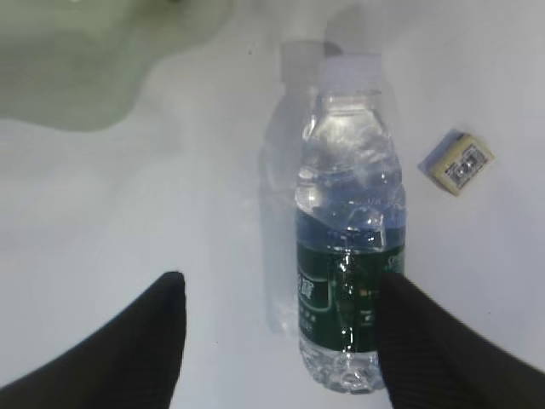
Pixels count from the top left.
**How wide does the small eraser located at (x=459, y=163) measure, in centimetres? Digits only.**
2.2

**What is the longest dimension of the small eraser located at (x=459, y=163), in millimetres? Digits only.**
33

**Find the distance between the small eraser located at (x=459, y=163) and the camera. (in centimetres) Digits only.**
24.8

